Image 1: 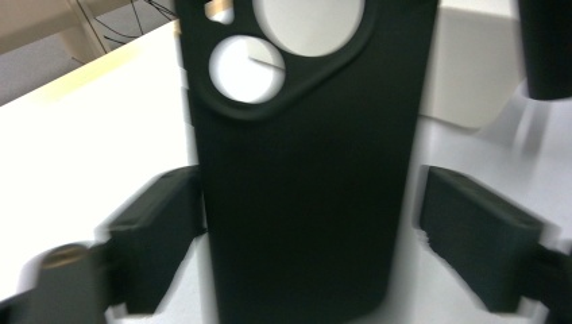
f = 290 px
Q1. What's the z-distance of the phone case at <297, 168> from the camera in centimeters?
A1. Approximately 9.1 cm.

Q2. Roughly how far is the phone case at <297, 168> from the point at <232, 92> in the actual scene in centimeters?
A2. 24.0 cm

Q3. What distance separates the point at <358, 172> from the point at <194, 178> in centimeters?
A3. ~5.1 cm

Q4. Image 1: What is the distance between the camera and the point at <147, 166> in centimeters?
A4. It's 24.6 cm away.

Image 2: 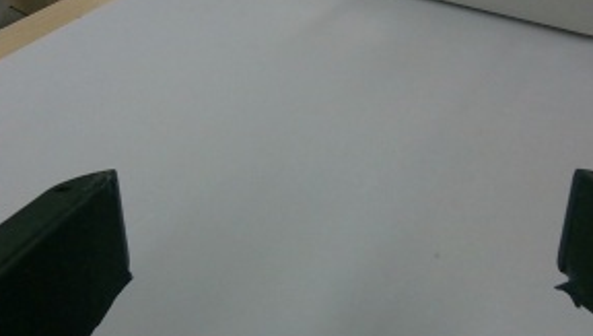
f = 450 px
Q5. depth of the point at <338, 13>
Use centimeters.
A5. Roughly 36.7 cm.

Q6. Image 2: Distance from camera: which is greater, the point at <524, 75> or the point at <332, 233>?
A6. The point at <524, 75>.

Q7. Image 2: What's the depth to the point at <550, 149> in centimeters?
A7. Roughly 24.6 cm.

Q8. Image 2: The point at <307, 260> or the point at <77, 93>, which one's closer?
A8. The nearer one is the point at <307, 260>.

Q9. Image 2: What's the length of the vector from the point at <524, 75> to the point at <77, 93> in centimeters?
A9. Straight line: 30.4 cm.

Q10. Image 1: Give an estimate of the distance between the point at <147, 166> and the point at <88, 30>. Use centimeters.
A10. It comes to 155.4 cm.

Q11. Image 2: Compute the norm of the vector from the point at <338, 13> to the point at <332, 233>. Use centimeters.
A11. Looks like 21.9 cm.

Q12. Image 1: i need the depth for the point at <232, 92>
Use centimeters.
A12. Roughly 31.1 cm.

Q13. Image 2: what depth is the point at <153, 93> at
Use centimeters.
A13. Approximately 30.6 cm.

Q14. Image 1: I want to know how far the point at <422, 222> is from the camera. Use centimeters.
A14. Around 9.3 cm.

